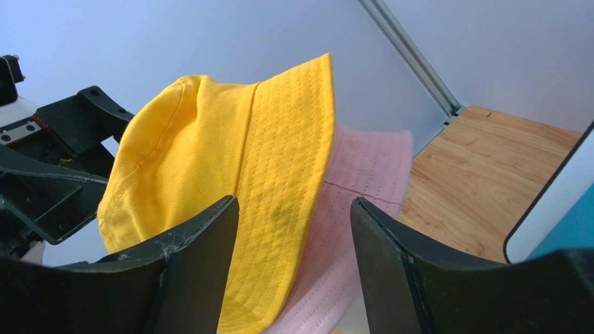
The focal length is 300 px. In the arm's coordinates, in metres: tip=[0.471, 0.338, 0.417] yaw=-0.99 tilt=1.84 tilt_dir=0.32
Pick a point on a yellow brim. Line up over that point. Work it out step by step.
Yellow brim: pixel (285, 174)
Going straight down, the gripper lands at: (307, 214)
Gap right in the image ≈ -0.002 m
Gap up in the image ≈ 0.021 m
Image right, in the arm's axes = (cos(yaw), sin(yaw)) = (cos(-0.99), sin(-0.99)) = (0.549, -0.836)
Image up, in the arm's axes = (-sin(yaw), cos(yaw)) = (0.836, 0.549)
Move = gap right × image right + gap up × image up = -0.002 × (0.549, -0.836) + 0.021 × (0.836, 0.549) = (0.016, 0.013) m
Goal = tip + move = (0.471, 0.338) + (0.016, 0.013) = (0.487, 0.351) m
Length of the move = √(0.016² + 0.013²) = 0.021 m
Lined up to begin with (within 0.02 m)? 0.021 ≥ 0.02, so no
